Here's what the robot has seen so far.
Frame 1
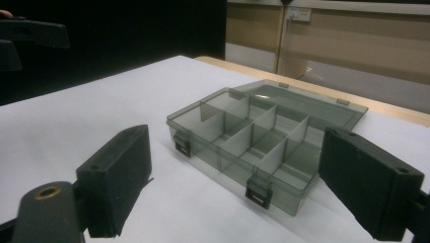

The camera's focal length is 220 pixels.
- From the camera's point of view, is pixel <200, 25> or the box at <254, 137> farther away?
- Pixel <200, 25>
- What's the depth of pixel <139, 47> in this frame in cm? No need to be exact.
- 77 cm
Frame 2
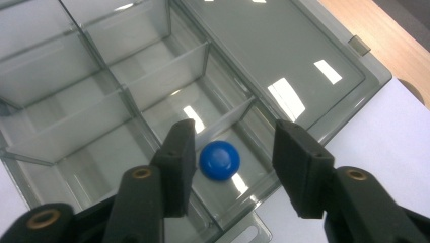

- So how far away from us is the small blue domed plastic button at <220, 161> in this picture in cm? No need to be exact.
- 15 cm
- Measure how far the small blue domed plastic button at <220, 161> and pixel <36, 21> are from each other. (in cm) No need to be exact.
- 17 cm
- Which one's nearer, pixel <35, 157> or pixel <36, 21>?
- Pixel <35, 157>
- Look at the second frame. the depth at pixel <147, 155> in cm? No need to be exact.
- 16 cm
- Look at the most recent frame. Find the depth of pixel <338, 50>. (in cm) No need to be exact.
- 21 cm
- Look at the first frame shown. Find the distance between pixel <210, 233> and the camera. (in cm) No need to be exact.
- 20 cm
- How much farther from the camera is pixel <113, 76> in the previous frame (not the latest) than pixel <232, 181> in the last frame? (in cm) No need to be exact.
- 39 cm
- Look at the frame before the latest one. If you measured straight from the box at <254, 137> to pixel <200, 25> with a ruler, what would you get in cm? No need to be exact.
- 82 cm
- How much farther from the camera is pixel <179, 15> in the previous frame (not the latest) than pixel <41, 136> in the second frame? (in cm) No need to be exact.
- 74 cm
